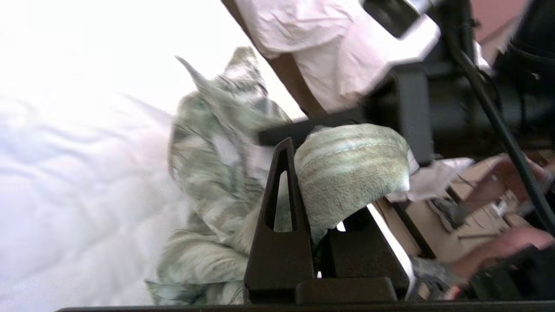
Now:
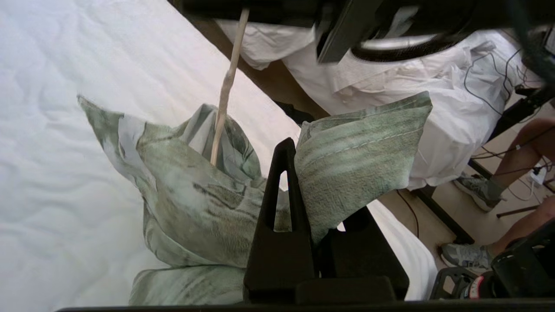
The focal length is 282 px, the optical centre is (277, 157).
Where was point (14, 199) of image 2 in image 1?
[31, 141]
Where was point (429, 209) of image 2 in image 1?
[402, 222]
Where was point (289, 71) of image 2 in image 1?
[298, 66]
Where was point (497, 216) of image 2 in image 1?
[459, 238]
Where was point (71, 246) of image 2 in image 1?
[84, 198]
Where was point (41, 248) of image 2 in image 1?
[55, 195]
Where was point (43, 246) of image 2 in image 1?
[57, 193]
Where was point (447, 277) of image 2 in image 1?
[422, 285]
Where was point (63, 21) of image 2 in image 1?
out of view
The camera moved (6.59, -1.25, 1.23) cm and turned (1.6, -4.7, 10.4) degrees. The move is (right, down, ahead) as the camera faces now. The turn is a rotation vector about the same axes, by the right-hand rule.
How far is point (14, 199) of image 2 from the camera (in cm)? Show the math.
Match in image 1: (31, 141)
Lens distortion: small
With the camera's turn undone = (31, 141) rotated by (-1.6, 4.7, -10.4) degrees = (71, 189)
Shift in x = 71 - 14 = 57 px
Pixels from centre = 71 - 277 = -206 px
Depth = (focal length * move right - pixels from centre * move ahead) / shift = (282 * 6.59 - (-206) * 1.23) / 57 = (1858.38 - (-253.38)) / 57 = 2111.76 / 57 = 37.0 cm
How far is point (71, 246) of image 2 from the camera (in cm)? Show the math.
Match in image 1: (84, 198)
Lens distortion: small
With the camera's turn undone = (84, 198) rotated by (-1.6, 4.7, -10.4) degrees = (126, 235)
Shift in x = 126 - 71 = 55 px
Pixels from centre = 126 - 277 = -151 px
Depth = (focal length * move right - pixels from centre * move ahead) / shift = (282 * 6.59 - (-151) * 1.23) / 55 = (1858.38 - (-185.73)) / 55 = 2044.11 / 55 = 37.2 cm
